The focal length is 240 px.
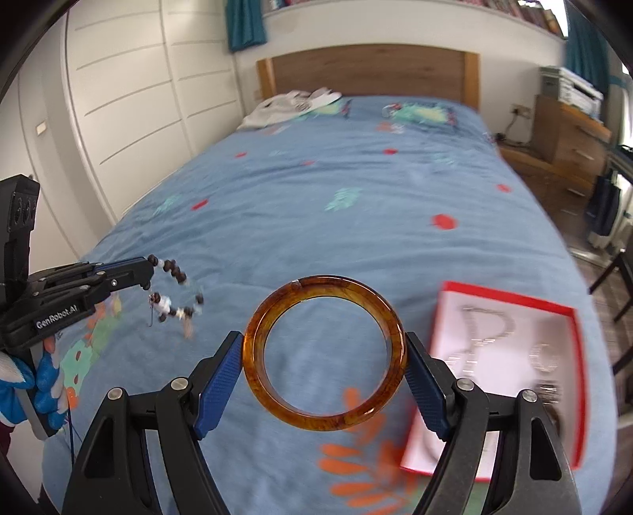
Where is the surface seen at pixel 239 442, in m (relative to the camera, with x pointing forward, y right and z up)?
(0.188, -0.081, -0.170)

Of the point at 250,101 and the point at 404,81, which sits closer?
the point at 404,81

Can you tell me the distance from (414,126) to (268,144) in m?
0.658

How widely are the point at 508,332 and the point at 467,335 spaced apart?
6.1 cm

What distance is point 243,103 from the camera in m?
1.670

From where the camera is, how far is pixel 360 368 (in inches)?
9.35

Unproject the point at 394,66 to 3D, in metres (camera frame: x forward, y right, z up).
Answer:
(1.104, 0.461, 1.303)

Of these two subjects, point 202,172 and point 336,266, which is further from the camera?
point 202,172

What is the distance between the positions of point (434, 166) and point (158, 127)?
147.0cm

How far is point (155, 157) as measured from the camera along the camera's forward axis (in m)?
1.082

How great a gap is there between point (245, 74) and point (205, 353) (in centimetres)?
215.1

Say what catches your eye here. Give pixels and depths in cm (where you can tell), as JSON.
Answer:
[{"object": "red tray", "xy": [575, 356]}, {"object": "upright amber bangle", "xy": [325, 352]}, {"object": "bead bracelet", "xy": [173, 293]}, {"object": "bed", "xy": [316, 206], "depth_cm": 46.5}]

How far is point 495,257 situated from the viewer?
0.311 meters

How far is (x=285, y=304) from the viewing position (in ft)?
0.399

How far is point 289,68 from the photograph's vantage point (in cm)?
131.4

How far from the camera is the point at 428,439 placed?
173 millimetres

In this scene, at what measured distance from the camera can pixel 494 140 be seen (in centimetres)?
108.0

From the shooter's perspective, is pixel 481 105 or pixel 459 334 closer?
pixel 459 334
